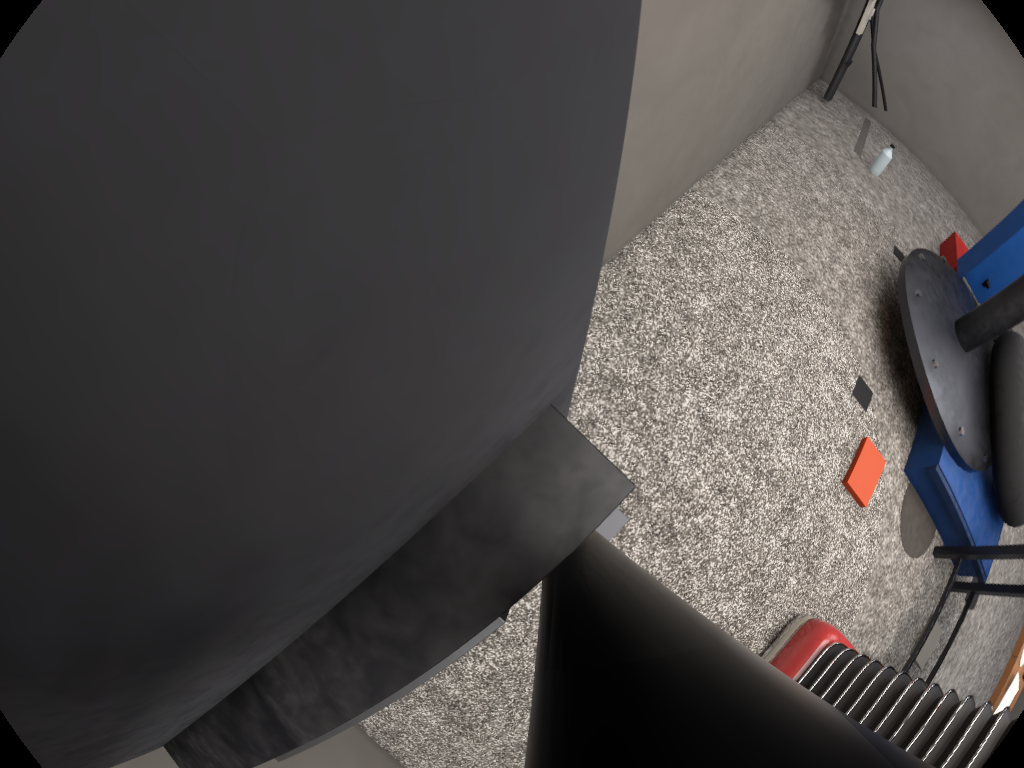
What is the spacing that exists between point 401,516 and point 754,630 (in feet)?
4.873

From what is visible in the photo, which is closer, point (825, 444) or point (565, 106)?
point (565, 106)

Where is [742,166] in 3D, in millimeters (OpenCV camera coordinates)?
(1318, -1244, 1540)

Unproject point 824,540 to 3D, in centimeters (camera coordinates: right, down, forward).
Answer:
(124.8, 62.5, 98.6)

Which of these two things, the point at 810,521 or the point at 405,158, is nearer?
the point at 405,158

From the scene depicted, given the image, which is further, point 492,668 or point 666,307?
point 666,307

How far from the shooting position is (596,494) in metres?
0.252

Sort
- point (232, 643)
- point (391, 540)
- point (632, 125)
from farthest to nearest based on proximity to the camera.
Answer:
point (632, 125), point (391, 540), point (232, 643)

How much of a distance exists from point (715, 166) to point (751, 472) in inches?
62.93

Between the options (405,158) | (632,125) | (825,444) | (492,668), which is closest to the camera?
(405,158)

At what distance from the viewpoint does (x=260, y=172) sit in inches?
1.18

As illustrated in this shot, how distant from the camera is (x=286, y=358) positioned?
54 mm

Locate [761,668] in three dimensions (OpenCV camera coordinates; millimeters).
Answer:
(73, 83, 66)

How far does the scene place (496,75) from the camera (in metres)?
0.042

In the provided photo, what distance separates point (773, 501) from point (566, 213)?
4.772 ft

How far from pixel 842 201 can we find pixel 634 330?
6.254ft

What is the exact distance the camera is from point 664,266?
1.383m

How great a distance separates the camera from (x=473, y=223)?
66 mm

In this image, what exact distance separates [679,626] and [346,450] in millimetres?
131

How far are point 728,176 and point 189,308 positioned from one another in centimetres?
222.1

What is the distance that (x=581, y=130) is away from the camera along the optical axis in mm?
65

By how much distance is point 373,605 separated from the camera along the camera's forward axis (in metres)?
0.241

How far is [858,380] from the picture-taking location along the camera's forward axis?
1144mm
